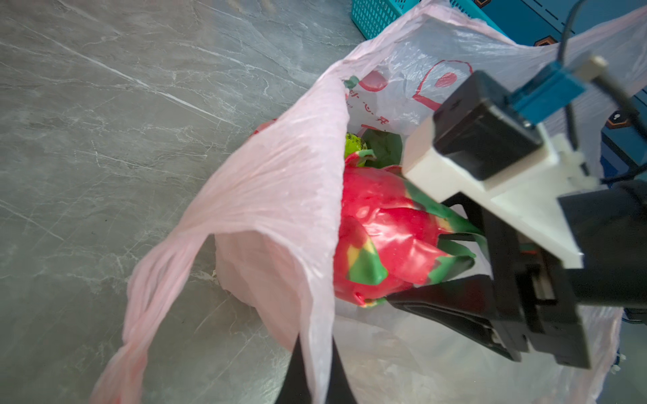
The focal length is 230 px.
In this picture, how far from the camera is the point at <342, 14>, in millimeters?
I'd say 573 millimeters.
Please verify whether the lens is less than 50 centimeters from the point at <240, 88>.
yes
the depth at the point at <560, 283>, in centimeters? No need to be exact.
Estimated at 10 centimeters.
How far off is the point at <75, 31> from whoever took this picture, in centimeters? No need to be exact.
Somewhere near 36 centimeters.
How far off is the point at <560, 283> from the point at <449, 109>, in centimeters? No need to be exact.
Around 9 centimeters.
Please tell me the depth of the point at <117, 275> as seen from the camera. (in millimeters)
It's 241 millimeters away.
